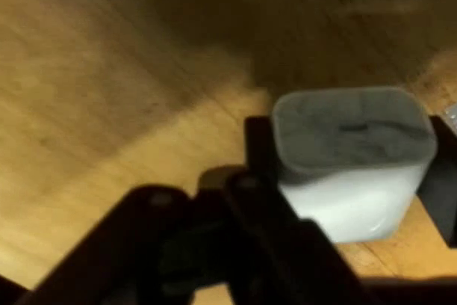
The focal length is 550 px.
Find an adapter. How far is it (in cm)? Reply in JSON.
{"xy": [347, 188], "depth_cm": 14.6}
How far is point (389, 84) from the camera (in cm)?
19.3
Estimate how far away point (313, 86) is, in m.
0.193
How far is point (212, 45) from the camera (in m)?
0.181
